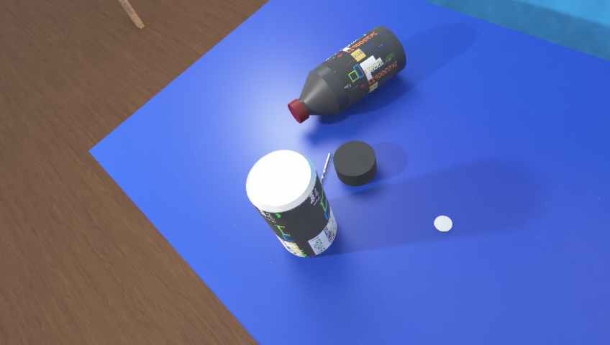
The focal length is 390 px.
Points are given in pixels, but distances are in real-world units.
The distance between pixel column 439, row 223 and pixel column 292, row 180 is 18cm.
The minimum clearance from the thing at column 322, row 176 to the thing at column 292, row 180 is 2cm.
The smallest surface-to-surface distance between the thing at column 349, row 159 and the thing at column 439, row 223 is 9cm.
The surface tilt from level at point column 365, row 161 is 0 deg.
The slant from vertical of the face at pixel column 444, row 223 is 90 deg.
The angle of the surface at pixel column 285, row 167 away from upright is 90 deg.
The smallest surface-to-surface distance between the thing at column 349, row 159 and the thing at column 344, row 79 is 5cm.
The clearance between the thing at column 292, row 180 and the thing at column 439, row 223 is 11cm.
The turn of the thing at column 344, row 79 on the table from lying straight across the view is 34 deg.
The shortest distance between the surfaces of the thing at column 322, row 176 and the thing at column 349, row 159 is 1cm.
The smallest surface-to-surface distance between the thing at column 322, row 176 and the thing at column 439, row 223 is 14cm.
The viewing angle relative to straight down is 34 deg.
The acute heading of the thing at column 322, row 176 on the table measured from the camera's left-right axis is 73 deg.
